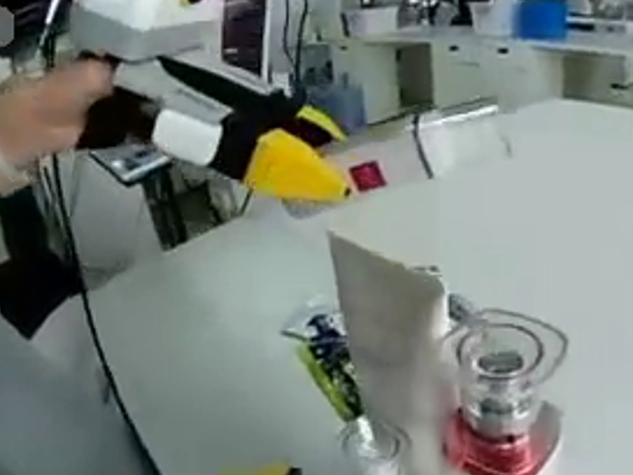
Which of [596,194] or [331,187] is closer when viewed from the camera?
[331,187]

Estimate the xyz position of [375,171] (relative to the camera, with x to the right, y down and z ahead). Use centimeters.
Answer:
(2.8, -3.2, 23.2)

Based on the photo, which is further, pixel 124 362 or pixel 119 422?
pixel 124 362

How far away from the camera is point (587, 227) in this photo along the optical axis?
50.9 centimetres

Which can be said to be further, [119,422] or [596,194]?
[596,194]

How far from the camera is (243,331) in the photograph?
47.4 centimetres

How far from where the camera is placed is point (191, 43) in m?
0.27

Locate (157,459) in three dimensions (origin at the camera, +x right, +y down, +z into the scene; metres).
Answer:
(-0.135, 0.165, 0.342)

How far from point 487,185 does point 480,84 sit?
7.935ft

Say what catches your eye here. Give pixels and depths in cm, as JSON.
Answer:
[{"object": "flat white tube", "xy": [394, 355], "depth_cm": 17.3}, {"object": "slim tube", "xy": [452, 140], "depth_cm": 21.5}, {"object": "green sachet", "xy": [329, 369], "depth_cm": 39.6}]

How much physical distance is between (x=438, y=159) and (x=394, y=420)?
0.12 metres

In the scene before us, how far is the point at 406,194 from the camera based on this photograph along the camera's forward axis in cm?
69.0

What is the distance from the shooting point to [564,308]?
0.39 m

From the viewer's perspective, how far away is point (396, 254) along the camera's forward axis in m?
0.54

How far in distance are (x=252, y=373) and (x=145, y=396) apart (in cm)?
10.7

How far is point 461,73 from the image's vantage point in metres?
2.90

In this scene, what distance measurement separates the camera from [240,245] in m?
0.65

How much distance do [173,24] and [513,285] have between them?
37.4 cm
